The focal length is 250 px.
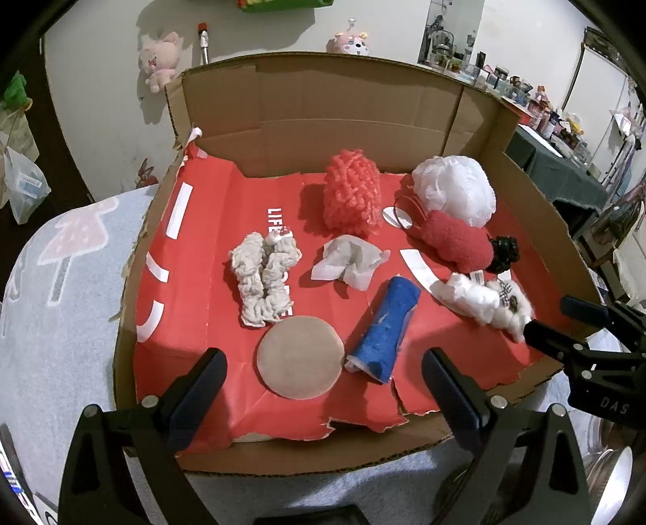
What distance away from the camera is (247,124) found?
19.5 cm

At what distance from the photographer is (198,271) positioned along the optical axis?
0.517ft

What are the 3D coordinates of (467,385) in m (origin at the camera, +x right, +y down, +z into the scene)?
(0.052, 0.038, 0.073)

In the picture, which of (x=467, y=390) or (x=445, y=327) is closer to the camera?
(x=467, y=390)

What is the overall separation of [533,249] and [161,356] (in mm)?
347

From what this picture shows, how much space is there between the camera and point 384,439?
4.34 inches

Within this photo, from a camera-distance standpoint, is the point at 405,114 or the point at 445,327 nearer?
the point at 445,327

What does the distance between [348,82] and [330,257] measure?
0.167m

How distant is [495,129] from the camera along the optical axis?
0.693 ft

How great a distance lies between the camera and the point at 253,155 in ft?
0.742

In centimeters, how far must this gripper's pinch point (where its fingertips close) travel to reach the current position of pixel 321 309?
4.4

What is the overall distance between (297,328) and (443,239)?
0.140 m

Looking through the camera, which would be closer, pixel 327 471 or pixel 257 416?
pixel 327 471

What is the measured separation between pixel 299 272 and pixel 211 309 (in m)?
0.072

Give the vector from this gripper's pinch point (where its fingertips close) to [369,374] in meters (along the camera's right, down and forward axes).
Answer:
(0.029, 0.025, 0.017)

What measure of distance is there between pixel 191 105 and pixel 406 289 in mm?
244

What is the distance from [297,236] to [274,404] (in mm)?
134

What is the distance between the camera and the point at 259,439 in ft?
0.395

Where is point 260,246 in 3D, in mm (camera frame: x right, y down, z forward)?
(-45, -24, 171)

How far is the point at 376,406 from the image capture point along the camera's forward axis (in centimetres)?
13.5

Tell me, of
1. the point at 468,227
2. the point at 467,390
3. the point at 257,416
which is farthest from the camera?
the point at 468,227

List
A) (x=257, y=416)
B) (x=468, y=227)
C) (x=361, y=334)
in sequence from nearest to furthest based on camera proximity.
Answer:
(x=257, y=416)
(x=361, y=334)
(x=468, y=227)

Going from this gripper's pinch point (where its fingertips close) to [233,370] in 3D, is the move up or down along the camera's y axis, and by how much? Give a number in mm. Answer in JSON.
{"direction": "down", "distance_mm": 22}

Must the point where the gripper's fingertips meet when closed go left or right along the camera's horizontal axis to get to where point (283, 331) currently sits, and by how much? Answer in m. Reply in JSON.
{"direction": "left", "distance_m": 0.025}

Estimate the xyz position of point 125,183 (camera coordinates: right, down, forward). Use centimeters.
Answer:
(-106.0, -51.9, 93.4)

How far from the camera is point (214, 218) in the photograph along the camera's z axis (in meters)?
0.185

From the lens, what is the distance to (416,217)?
0.238 m
